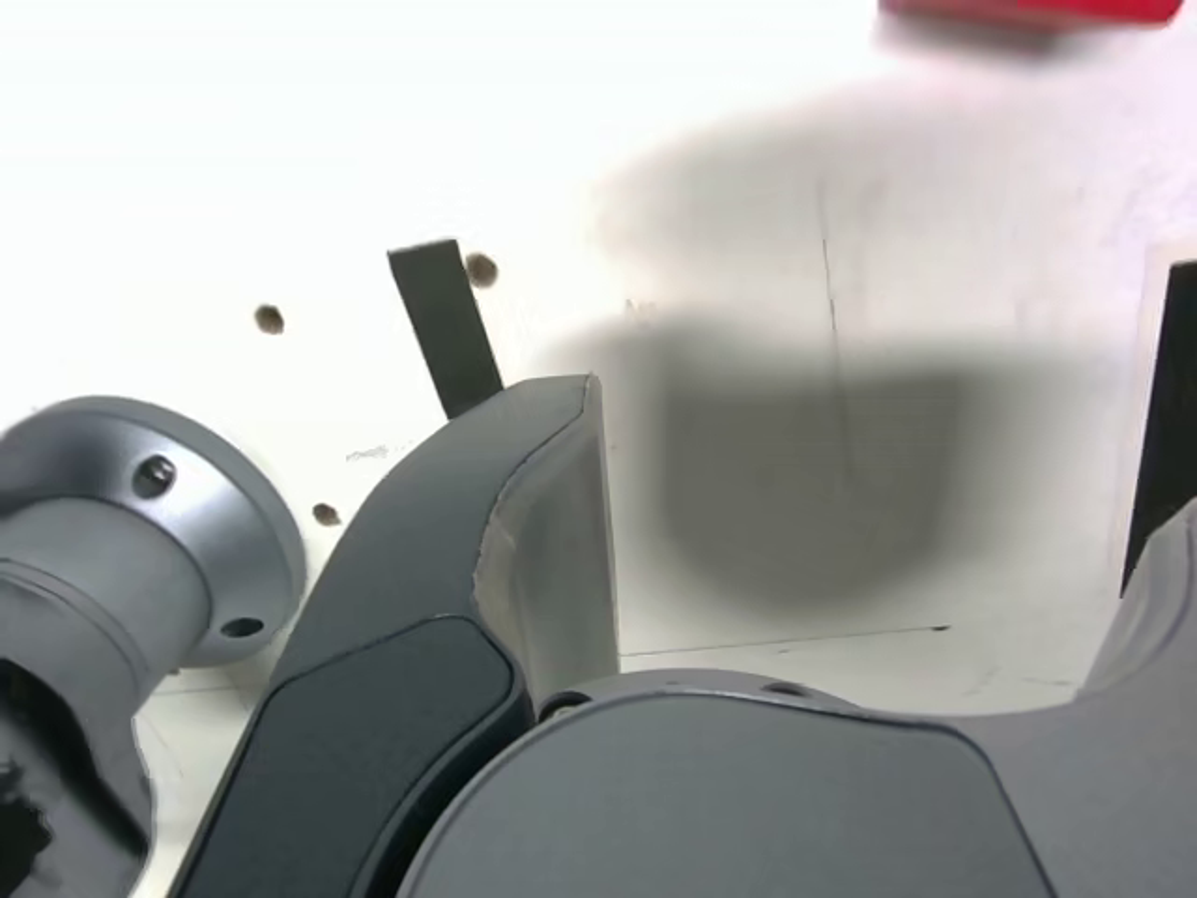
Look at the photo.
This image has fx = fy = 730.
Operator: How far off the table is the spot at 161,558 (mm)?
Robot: 30
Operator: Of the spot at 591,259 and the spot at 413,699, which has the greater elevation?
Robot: spot at 413,699
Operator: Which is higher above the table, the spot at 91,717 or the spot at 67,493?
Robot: spot at 91,717
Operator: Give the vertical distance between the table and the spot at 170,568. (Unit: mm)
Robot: 30
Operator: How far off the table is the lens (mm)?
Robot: 186
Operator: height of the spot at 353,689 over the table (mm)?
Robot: 140
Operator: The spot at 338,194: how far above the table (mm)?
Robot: 0
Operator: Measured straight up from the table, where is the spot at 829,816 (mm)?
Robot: 153
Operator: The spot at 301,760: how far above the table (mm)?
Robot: 147
